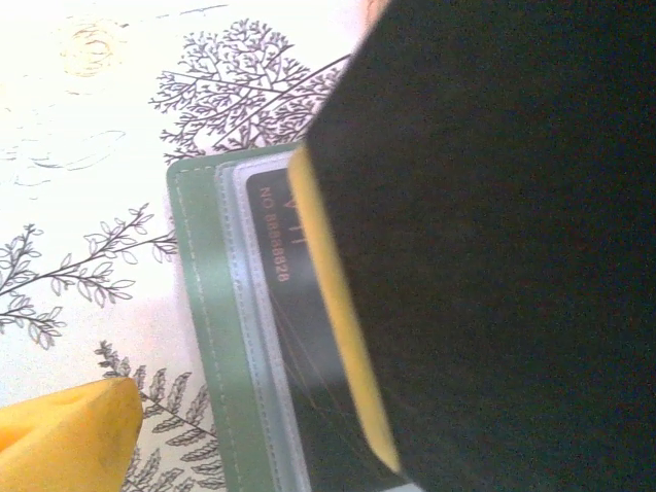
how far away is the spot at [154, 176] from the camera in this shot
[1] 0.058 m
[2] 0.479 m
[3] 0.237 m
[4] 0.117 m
4
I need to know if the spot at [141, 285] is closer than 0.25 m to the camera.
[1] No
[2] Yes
2
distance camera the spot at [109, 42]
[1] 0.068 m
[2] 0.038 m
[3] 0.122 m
3
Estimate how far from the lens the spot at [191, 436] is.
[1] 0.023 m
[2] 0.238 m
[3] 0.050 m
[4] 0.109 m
4
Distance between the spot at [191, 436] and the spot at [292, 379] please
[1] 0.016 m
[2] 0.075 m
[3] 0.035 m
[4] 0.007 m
3
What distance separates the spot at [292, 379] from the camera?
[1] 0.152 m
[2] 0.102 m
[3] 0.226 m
2
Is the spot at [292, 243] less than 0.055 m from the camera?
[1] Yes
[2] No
2
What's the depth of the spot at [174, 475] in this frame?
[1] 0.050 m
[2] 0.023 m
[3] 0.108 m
3
